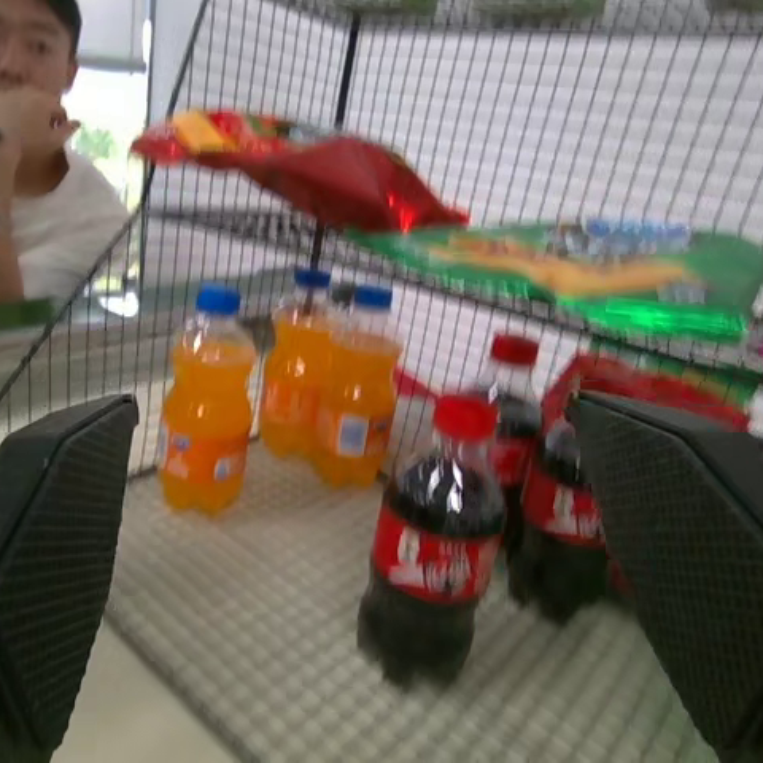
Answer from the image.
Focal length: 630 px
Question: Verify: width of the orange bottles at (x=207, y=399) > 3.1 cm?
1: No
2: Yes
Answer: 2

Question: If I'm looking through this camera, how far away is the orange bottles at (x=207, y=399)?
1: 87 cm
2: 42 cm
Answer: 2

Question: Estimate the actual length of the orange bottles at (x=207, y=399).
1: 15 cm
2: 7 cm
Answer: 1

